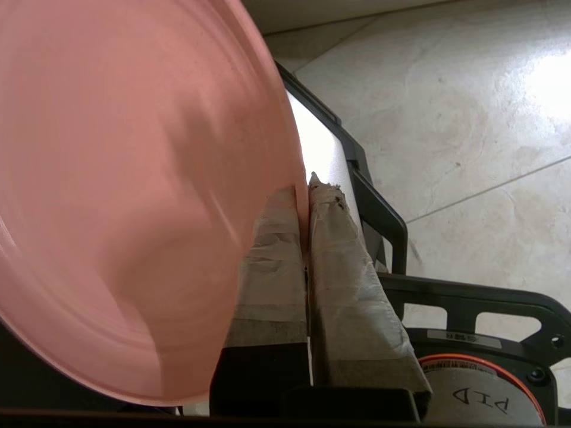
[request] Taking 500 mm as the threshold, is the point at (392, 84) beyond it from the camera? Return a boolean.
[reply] True
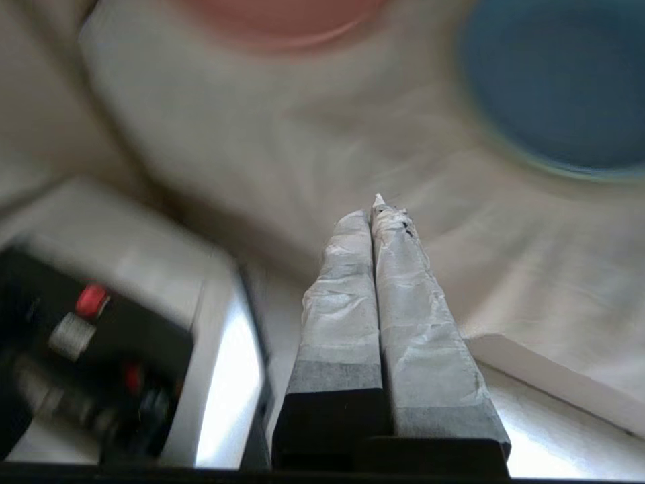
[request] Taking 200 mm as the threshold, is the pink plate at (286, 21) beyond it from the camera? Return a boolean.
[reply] True
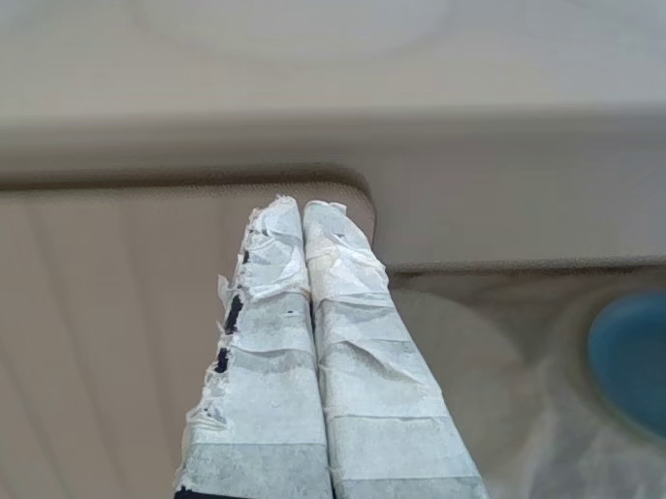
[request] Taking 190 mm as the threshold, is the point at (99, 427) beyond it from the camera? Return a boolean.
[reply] True
